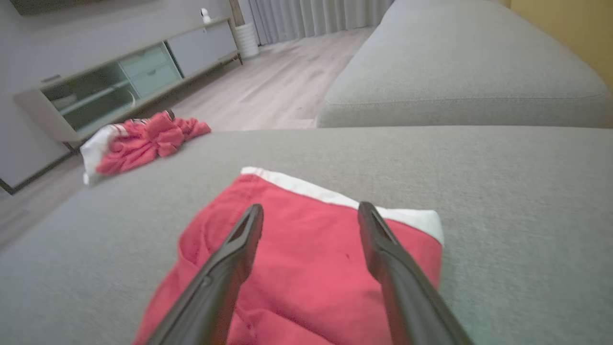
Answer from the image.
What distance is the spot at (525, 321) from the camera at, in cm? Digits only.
12.6

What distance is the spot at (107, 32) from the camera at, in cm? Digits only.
187.8

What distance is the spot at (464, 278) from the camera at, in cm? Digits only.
15.0

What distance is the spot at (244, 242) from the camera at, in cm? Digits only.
8.5

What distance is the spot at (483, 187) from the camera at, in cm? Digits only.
20.3

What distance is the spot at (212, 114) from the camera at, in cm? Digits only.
172.9

